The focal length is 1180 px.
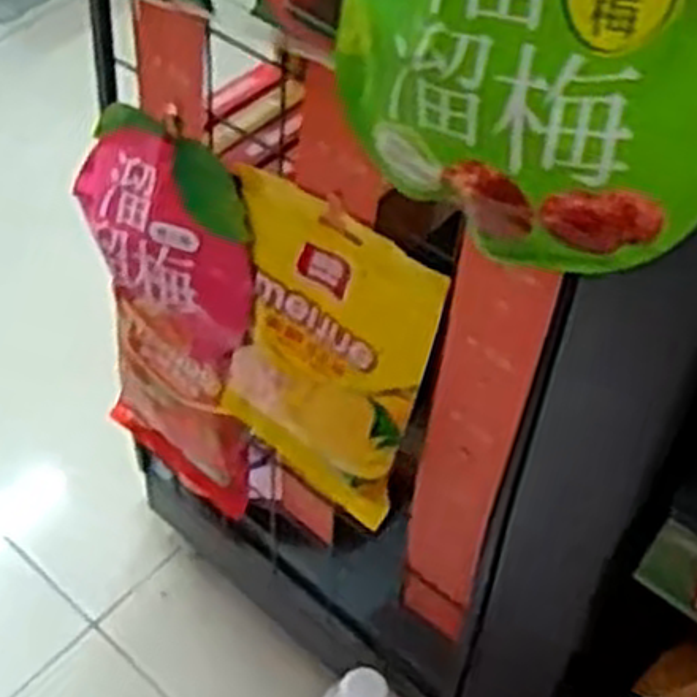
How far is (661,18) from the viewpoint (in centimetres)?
39.3

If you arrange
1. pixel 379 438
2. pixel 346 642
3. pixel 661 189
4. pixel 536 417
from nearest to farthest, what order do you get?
pixel 661 189 < pixel 536 417 < pixel 379 438 < pixel 346 642

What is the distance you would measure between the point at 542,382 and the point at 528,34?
221 millimetres

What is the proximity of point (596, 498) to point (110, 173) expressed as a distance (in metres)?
0.339

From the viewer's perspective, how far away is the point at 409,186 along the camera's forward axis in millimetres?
484

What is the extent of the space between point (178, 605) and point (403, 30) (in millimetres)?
750

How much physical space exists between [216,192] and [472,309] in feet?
0.560

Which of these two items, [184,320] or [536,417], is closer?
[536,417]

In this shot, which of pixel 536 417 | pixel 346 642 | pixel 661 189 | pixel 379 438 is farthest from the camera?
pixel 346 642

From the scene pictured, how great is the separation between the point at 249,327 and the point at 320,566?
0.322 metres

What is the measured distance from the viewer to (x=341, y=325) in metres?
0.644

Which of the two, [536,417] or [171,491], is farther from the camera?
[171,491]

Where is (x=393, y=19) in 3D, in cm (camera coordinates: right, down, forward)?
(1.7, -12.7, 45.1)

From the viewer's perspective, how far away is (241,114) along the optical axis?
718mm

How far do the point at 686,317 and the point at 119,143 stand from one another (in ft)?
1.219

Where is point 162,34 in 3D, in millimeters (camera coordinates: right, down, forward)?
(-100, -170, 619)

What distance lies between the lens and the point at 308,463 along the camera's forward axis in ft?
2.404

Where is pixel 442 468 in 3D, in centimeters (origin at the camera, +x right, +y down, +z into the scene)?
(5.4, 6.9, 69.6)

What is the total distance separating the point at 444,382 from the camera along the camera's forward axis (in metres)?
0.639

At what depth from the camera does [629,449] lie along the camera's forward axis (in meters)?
0.576

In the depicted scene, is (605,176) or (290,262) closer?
(605,176)

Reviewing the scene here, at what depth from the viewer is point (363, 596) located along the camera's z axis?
3.182 ft

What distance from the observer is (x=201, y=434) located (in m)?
0.829
